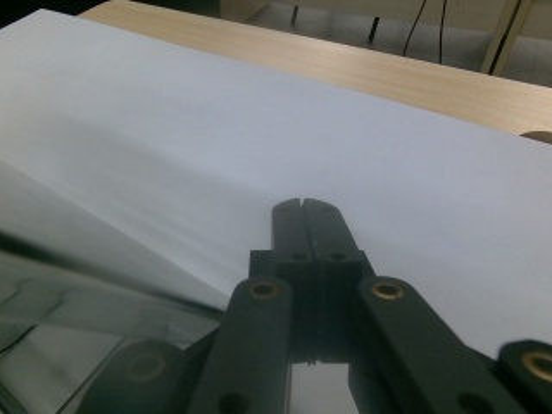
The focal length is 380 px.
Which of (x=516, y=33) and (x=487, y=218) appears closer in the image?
(x=487, y=218)

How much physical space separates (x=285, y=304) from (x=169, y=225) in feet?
0.523

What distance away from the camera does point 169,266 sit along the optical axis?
19.5 centimetres

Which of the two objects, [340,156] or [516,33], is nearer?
[340,156]

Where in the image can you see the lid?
(7, 233)

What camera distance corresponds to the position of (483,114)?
0.971ft

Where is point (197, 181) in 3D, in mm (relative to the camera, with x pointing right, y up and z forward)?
(-49, 16, 235)

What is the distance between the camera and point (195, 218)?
0.216m

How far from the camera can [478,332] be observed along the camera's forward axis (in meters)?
0.163

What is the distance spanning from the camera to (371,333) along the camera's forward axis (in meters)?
0.063

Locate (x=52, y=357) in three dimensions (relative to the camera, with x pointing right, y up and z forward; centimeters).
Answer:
(-10.0, -6.8, 16.5)

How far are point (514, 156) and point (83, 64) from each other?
1.191ft

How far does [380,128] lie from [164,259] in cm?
16.4

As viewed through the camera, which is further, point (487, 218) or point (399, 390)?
point (487, 218)

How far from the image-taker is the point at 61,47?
37.7cm

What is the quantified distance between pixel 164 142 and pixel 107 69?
0.436 feet

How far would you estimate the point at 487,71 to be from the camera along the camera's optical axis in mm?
1231

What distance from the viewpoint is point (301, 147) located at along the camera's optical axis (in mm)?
249
